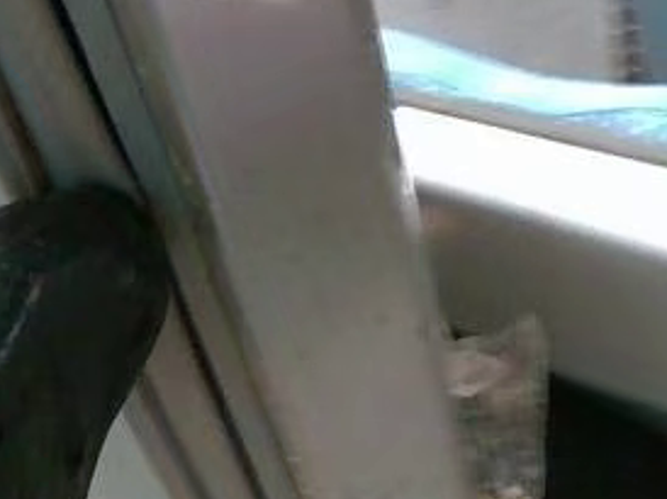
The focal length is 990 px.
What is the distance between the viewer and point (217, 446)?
0.12m

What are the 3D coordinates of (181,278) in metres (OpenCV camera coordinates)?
(-0.015, 0.003, 0.102)

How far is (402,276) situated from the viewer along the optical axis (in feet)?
0.39

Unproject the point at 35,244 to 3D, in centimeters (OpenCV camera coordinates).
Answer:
(-2.4, -0.1, 8.1)

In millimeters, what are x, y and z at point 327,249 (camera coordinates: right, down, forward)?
(-1, 0, 108)

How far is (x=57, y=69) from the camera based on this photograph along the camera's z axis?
0.290ft

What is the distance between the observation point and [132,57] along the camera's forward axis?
86 mm

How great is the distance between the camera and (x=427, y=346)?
5.14 inches

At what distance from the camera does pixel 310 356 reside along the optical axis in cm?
11.3

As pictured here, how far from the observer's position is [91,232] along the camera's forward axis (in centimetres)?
8.8

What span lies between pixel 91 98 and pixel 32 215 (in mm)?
13

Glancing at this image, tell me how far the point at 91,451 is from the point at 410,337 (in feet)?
0.16

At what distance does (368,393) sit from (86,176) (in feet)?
0.15

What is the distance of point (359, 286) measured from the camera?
114mm

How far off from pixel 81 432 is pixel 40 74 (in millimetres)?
31

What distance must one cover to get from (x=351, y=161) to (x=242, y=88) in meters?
0.02

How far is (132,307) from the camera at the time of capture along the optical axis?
0.306 ft
